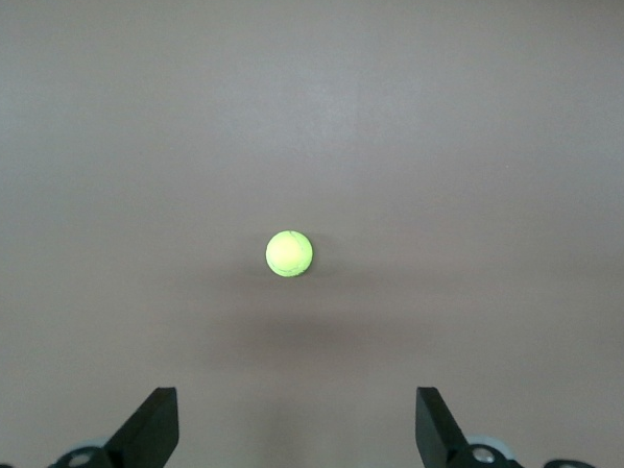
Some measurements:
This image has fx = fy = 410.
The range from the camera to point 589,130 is 57 cm.
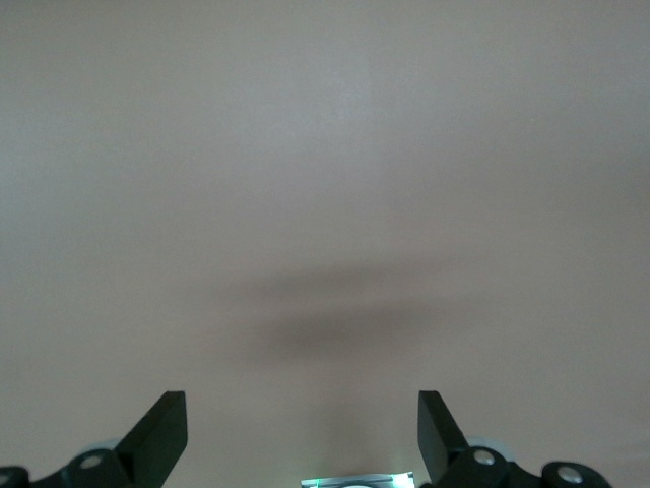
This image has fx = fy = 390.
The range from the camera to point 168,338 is 63 cm.
